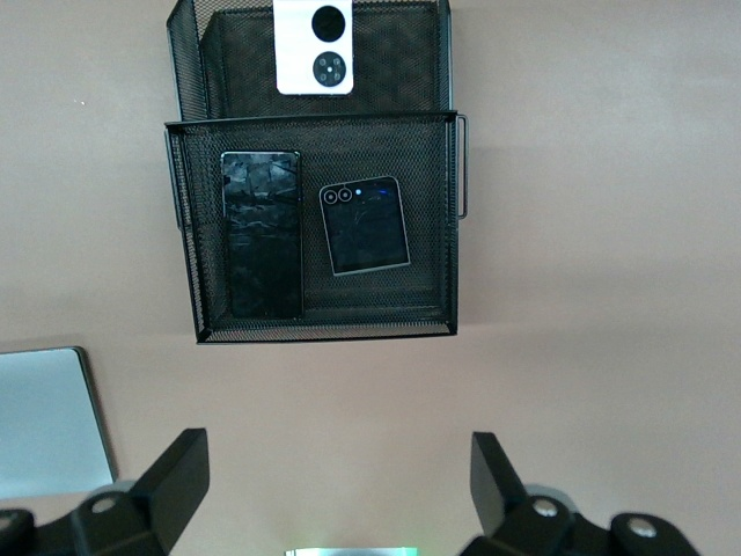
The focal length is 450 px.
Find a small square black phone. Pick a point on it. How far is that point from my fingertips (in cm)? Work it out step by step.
Where the fingertips would meet: pixel (344, 443), depth ≈ 16.4 cm
Small square black phone: pixel (365, 226), depth ≈ 40.3 cm
Ahead = object depth − fingertip depth = 40.3 − 16.4 = 23.9 cm
Right of the fingertips ≈ 0.3 cm
Down from the fingertips ≈ -10.8 cm
Straight-line distance = √(ahead² + right² + down²) = √(23.9² + 0.3² + (-10.8)²) = 26.2 cm
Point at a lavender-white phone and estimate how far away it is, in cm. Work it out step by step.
Pixel: (314, 48)
Edge pixels: (275, 48), (352, 47)
Size in pixels = √((352 − 275)² + (48 − 47)²) = 77 px
Real size ≈ 7.3 cm
Depth = focal length × real size / size in pixels = 450 × 7.3 / 77 = 42.7 cm
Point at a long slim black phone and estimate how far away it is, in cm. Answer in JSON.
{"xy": [263, 235], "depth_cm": 41.4}
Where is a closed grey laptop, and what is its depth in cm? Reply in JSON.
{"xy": [46, 418], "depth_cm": 60.5}
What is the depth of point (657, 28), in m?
0.49
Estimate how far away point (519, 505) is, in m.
0.11
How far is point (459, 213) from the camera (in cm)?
41.1
